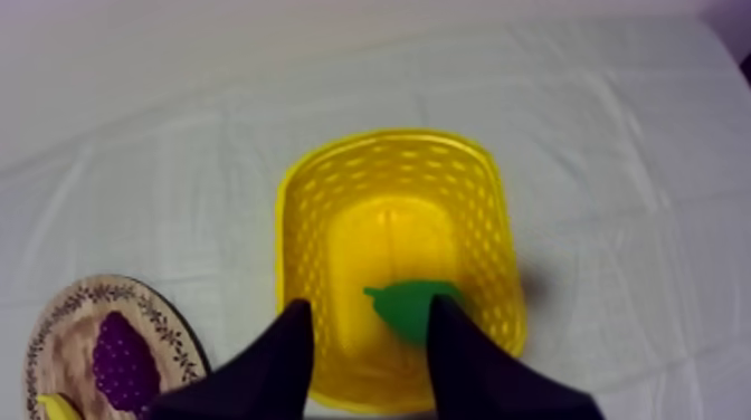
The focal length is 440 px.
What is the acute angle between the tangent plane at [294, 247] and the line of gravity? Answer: 3 degrees
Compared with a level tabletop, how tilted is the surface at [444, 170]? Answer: 79 degrees
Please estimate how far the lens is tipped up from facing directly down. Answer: 20 degrees
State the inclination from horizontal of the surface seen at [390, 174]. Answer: 80 degrees
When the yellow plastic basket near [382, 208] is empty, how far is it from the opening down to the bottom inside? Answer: 0.10 m
